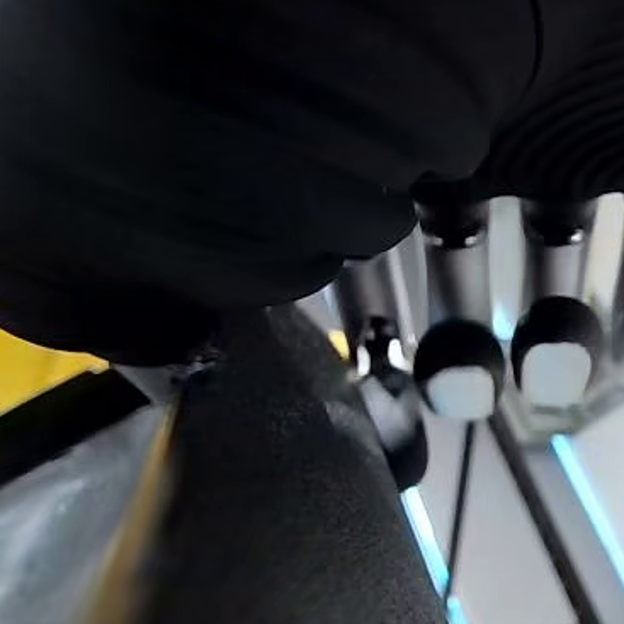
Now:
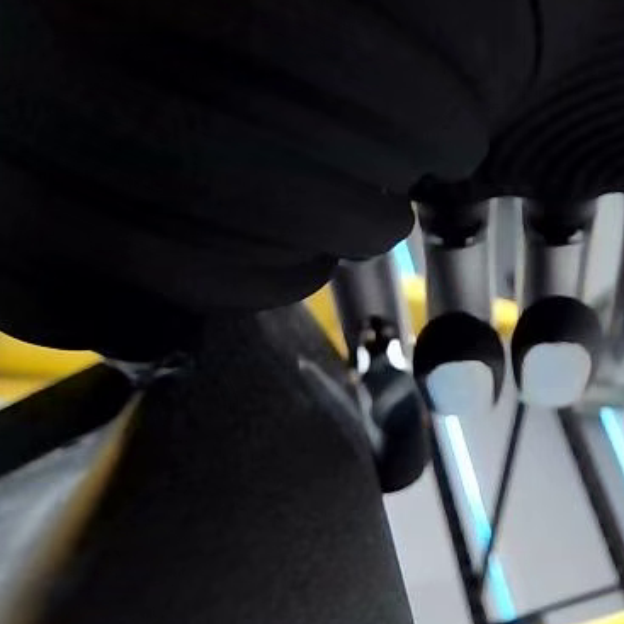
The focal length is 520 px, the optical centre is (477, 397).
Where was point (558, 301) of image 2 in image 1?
on the gripper
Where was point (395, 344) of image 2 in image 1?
on the gripper
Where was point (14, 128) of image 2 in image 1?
on the gripper
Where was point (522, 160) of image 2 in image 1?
on the gripper
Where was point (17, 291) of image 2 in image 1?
on the gripper
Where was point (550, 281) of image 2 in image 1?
on the gripper
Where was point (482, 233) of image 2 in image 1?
on the gripper
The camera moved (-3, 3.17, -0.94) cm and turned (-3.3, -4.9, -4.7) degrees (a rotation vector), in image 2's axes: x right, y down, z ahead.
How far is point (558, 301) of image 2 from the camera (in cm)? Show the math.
Match in image 1: it moves with the camera, so can't triangulate
Depth ~ 11.8 cm
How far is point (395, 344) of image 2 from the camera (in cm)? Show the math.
Match in image 1: it moves with the camera, so can't triangulate
Depth ~ 11.7 cm
